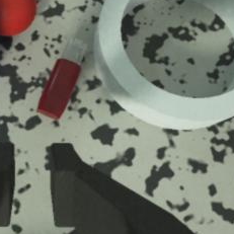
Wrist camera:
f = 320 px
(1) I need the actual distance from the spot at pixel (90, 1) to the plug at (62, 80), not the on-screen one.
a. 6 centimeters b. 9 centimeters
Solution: a. 6 centimeters
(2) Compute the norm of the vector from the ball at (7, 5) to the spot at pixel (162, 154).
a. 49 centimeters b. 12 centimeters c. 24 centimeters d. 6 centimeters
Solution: b. 12 centimeters
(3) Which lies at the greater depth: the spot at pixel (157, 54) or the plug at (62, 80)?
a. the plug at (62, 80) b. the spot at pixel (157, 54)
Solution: b. the spot at pixel (157, 54)
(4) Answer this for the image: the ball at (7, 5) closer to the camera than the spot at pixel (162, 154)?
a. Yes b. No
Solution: a. Yes
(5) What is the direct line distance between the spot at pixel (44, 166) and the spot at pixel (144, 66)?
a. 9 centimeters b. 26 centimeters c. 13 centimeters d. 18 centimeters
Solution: a. 9 centimeters
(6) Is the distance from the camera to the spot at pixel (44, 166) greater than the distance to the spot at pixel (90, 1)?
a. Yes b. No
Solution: b. No
